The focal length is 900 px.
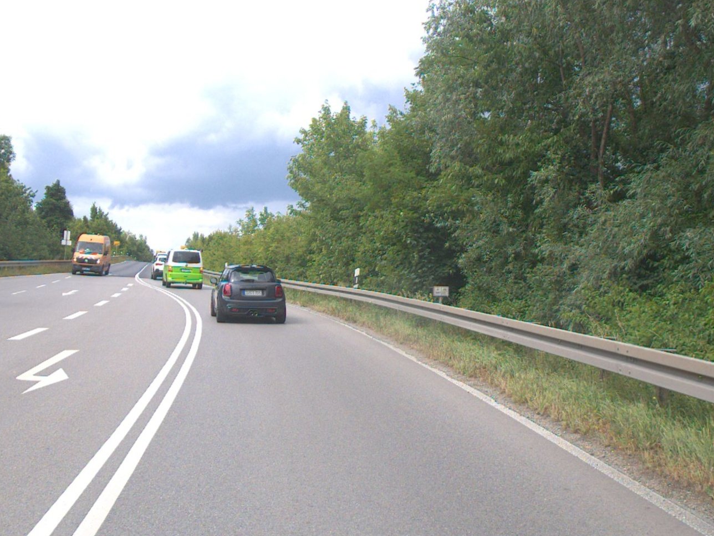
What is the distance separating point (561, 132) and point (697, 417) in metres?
15.5

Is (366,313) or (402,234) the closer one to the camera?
(366,313)

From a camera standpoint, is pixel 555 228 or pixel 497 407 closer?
pixel 497 407

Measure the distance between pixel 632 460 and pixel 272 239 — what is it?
4237cm

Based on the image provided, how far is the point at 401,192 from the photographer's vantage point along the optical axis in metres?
27.1

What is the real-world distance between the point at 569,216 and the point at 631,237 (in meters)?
4.39

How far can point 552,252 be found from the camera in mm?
17682

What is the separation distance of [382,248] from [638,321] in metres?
19.6

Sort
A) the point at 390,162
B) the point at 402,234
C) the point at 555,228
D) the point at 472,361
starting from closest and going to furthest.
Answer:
the point at 472,361 → the point at 555,228 → the point at 402,234 → the point at 390,162

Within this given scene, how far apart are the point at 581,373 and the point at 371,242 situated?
20932 mm

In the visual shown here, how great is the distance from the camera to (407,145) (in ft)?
98.8

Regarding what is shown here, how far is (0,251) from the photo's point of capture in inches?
2109

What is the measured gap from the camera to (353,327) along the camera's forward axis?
2073 cm

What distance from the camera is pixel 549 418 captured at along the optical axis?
8.89m

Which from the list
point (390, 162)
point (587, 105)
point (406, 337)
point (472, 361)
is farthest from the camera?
point (390, 162)

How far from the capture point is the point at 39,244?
6237 centimetres

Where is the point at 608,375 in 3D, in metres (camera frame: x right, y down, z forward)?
(2.71, 1.10, 9.86)

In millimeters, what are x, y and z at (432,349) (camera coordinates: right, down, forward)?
(1219, 1255, 14673)

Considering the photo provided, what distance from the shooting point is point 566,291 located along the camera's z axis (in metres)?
17.4

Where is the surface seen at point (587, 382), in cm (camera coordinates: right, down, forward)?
(247, 117, 975)

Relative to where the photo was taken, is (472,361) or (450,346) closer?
(472,361)

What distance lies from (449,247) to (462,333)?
12889 millimetres

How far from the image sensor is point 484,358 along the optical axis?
12.5m
